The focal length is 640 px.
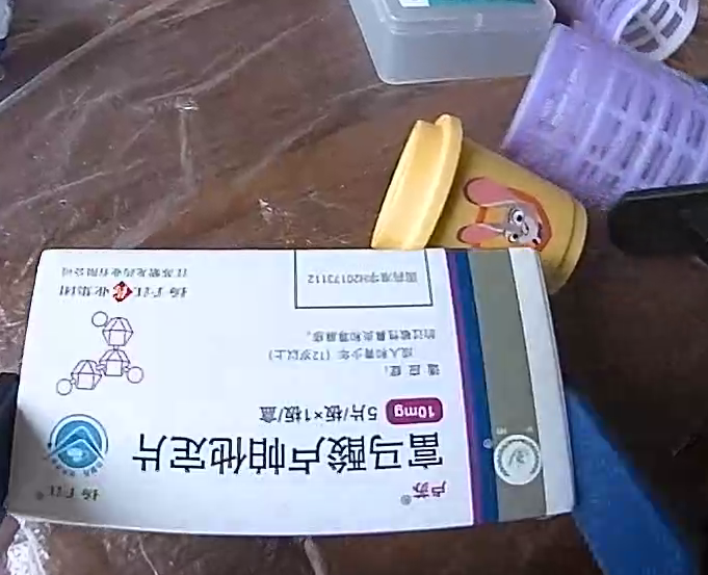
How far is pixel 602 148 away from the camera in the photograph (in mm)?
144

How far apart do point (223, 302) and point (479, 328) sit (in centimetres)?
4.2

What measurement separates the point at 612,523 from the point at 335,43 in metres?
0.156

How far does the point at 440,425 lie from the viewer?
3.83 inches

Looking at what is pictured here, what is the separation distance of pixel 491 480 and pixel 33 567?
89 mm

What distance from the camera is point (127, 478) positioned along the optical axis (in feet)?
0.291

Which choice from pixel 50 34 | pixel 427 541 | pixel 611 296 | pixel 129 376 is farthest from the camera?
pixel 50 34

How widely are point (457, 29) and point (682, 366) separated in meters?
0.108

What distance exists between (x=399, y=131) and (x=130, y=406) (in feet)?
0.362

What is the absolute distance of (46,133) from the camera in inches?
6.29

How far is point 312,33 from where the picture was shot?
18.9 cm

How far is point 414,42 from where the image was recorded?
0.168 m

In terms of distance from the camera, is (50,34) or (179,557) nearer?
(179,557)

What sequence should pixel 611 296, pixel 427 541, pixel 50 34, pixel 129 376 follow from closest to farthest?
pixel 129 376
pixel 427 541
pixel 611 296
pixel 50 34

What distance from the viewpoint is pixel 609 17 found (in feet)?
0.575

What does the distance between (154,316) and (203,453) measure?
0.024 metres

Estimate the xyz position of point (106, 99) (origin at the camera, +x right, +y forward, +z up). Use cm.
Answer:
(-7.1, 16.8, 5.3)

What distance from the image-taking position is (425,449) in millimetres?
95

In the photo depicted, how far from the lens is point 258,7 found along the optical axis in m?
0.193

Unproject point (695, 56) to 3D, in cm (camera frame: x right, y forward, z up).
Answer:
(13.2, 20.6, 8.2)

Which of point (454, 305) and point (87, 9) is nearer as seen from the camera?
point (454, 305)

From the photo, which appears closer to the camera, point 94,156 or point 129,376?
point 129,376

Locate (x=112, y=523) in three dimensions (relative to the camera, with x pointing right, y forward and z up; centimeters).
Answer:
(-3.5, 8.6, -3.6)
